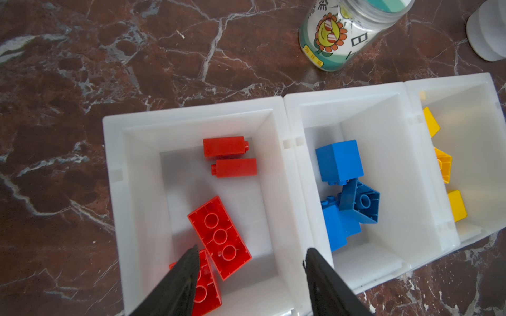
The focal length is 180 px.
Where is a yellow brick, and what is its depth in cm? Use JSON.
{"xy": [443, 157], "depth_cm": 21.0}
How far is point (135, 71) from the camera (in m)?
0.192
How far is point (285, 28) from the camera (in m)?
0.238
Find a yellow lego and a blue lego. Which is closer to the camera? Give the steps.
Yellow lego: pixel (459, 212), depth ≈ 21.6 cm
Blue lego: pixel (340, 163), depth ≈ 18.9 cm
Comparison: 18.9 < 21.6
Closer to the camera: blue lego
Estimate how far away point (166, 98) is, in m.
0.195
